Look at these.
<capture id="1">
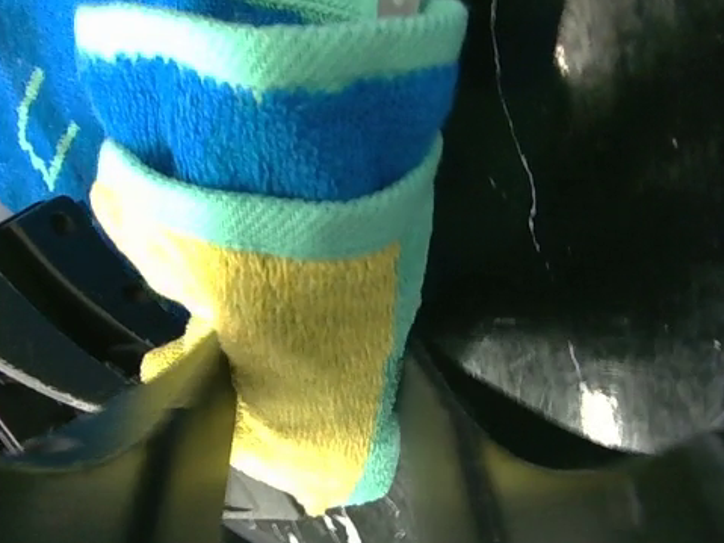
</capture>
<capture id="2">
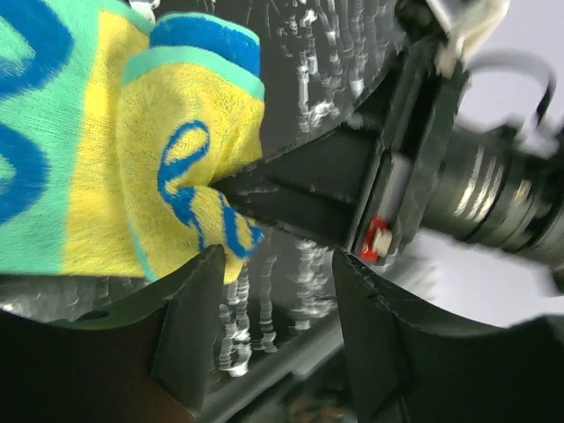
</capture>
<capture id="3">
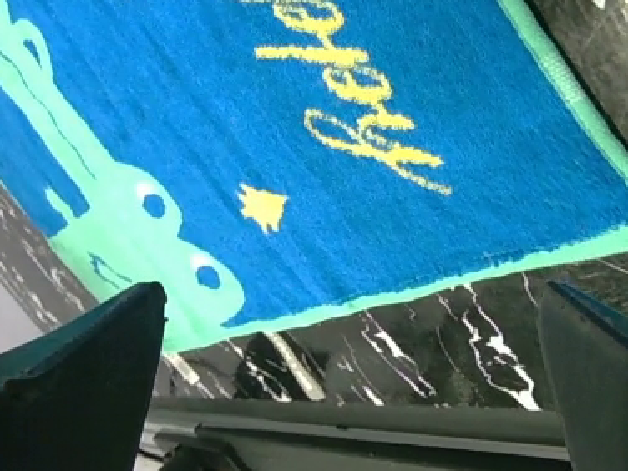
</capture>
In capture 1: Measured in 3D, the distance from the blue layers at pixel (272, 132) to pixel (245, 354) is 0.049m.
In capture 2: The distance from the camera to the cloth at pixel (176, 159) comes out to 0.155m.
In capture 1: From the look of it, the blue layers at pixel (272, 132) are 0.087m from the camera.
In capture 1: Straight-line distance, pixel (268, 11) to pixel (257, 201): 0.047m.
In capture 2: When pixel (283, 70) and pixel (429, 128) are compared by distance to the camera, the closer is pixel (429, 128).
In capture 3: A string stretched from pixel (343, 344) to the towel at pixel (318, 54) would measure 0.167m.
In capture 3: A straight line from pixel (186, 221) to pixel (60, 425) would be 0.272m long.
